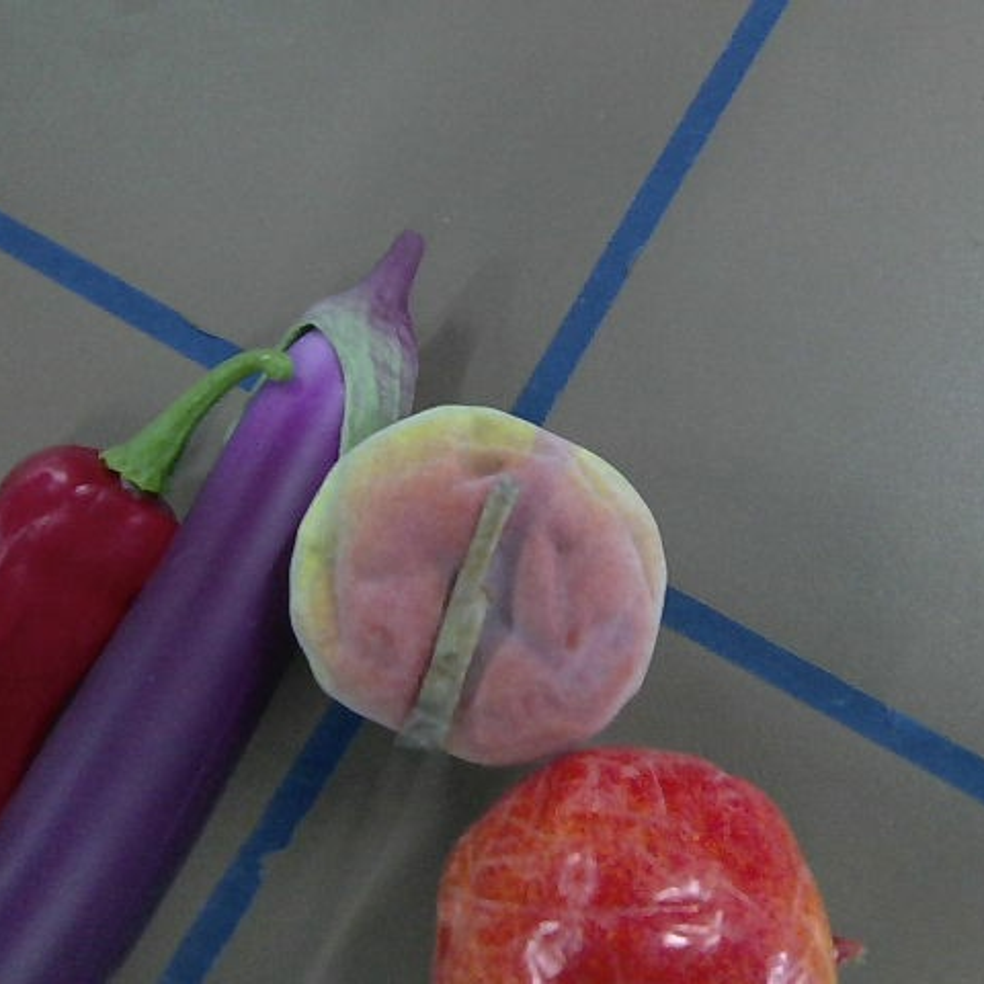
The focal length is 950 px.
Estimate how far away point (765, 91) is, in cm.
29.4
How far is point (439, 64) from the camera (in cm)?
29.7
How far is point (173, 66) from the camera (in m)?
0.297
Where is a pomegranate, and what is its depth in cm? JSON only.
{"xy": [634, 882], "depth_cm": 17.3}
